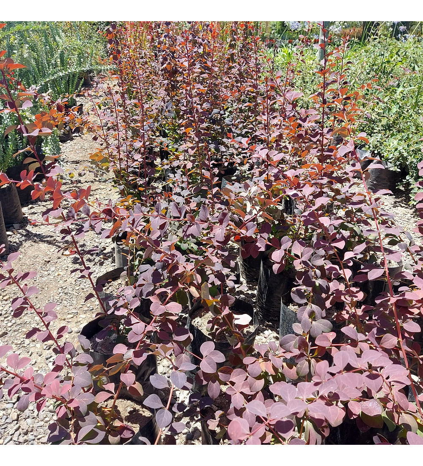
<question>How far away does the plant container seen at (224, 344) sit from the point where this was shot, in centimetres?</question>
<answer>Maybe 117.1 centimetres.</answer>
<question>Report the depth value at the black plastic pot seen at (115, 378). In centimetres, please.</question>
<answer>It's roughly 117.2 centimetres from the lens.</answer>
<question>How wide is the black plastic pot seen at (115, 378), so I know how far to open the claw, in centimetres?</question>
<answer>It's about 16.0 centimetres across.</answer>
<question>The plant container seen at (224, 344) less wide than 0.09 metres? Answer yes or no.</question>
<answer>No</answer>
